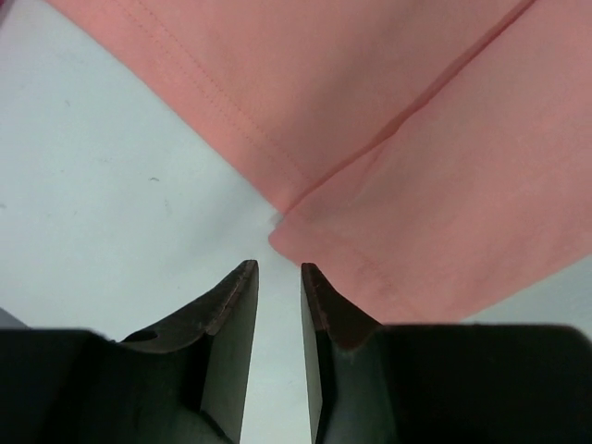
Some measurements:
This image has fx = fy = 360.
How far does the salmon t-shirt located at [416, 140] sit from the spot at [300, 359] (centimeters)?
15.8 centimeters.
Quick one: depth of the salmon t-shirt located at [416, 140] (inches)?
5.9 inches.
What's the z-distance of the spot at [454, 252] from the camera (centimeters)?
17.3 centimeters.
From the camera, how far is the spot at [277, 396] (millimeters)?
265 millimeters.
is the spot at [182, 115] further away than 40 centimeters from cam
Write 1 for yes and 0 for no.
0
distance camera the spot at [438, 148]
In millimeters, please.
150 millimeters.
